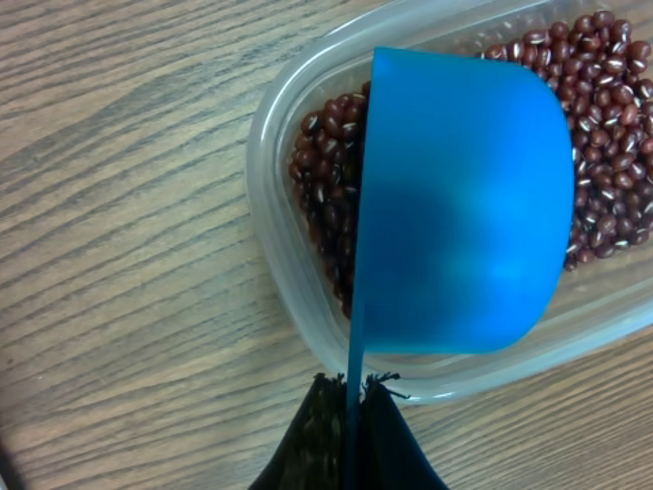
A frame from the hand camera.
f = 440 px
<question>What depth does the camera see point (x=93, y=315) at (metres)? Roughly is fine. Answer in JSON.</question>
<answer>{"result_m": 0.20}</answer>
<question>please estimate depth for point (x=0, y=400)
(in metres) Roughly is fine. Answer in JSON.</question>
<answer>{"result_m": 0.21}</answer>
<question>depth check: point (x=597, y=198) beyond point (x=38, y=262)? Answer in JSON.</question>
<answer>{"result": false}</answer>
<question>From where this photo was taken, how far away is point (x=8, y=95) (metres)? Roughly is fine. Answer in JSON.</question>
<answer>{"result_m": 0.19}</answer>
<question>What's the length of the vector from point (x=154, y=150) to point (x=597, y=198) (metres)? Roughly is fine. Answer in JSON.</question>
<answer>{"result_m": 0.18}</answer>
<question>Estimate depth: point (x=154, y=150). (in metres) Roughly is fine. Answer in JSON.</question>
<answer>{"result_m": 0.19}</answer>
